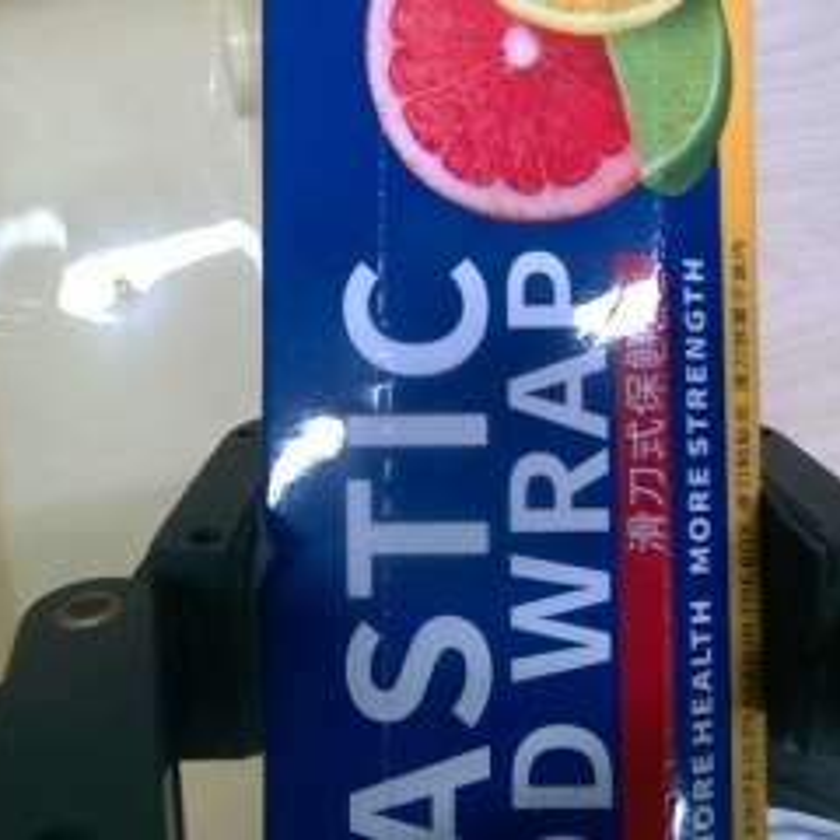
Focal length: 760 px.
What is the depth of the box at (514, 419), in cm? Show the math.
Actual size ≈ 5.2 cm
Edge pixels: (264, 419), (757, 419)
Apparent size = 757 - 264 = 493 px
Distance = focal length · actual size / apparent size = 760 · 5.2 / 493 = 8.0 cm
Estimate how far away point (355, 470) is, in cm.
8.0
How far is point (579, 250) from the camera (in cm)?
8.1
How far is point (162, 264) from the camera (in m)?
0.35
